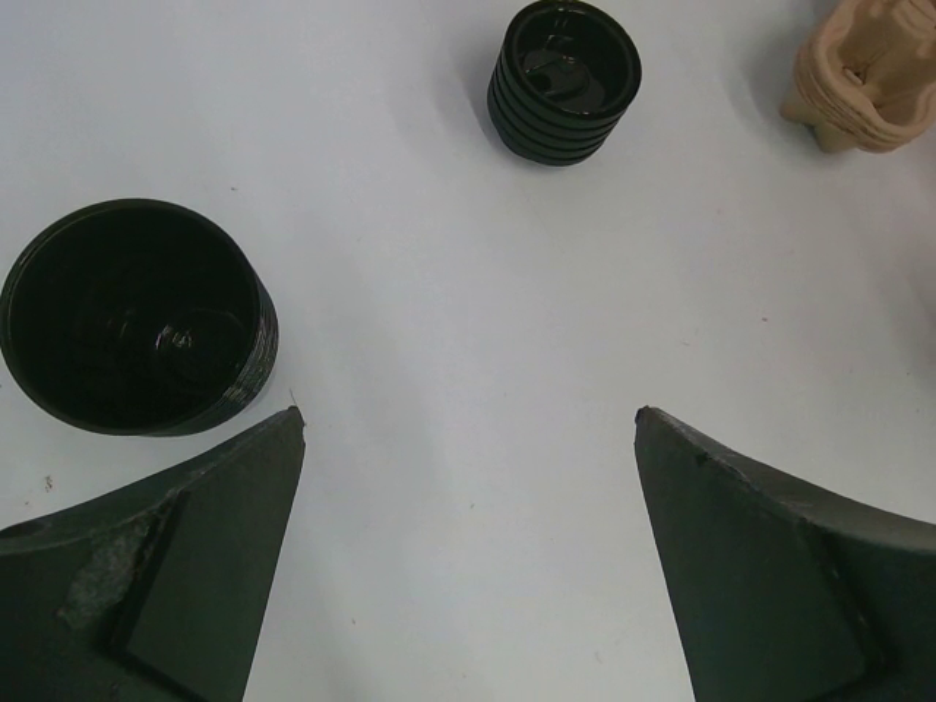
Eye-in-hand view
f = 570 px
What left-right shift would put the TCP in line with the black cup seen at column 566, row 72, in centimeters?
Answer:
right by 6.4 cm
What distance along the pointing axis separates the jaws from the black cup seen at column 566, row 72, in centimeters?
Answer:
29.7 cm
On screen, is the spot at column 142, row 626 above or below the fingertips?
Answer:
below
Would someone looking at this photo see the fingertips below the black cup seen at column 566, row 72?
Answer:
yes
